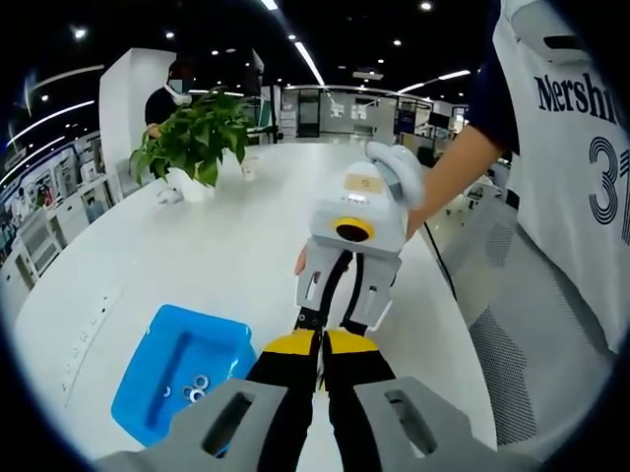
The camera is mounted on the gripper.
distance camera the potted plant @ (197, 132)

I'd estimate 395 millimeters.

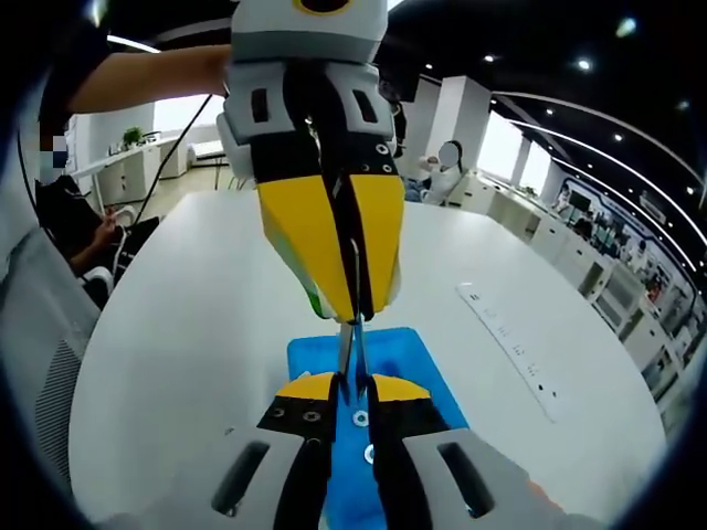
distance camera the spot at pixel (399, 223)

I'd estimate 77 millimeters.

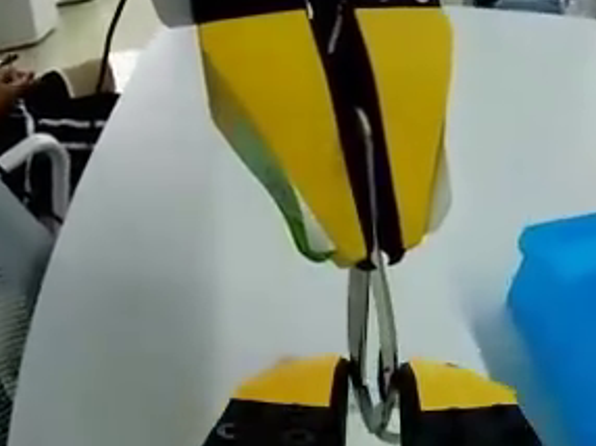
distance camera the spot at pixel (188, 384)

I'd estimate 210 millimeters.

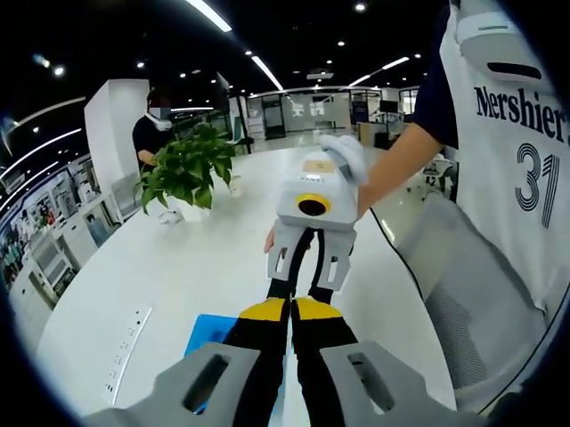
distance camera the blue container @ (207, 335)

I'd estimate 248 millimeters.

